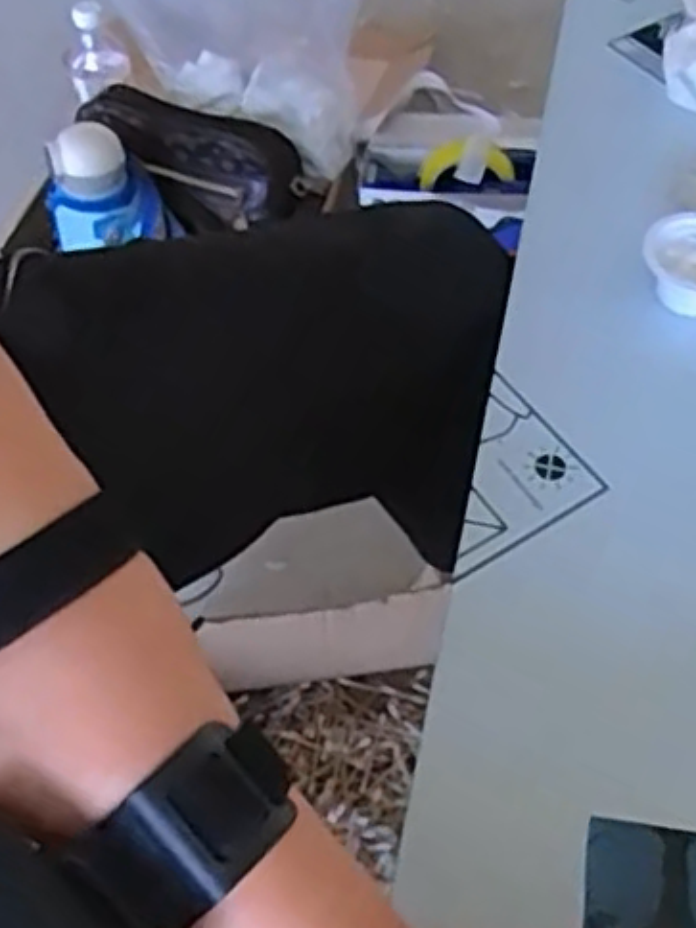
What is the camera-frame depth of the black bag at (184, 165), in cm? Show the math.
Edge pixels: (77, 112), (301, 178)
Real size parallel to the image plane ≈ 25.2 cm
Apparent size = √((301 - 77)² + (178 - 112)²) = 234 px
Focal length ≈ 1070 px
Depth = focal length · real size / apparent size = 1070 · 25.2 / 234 = 115.2 cm
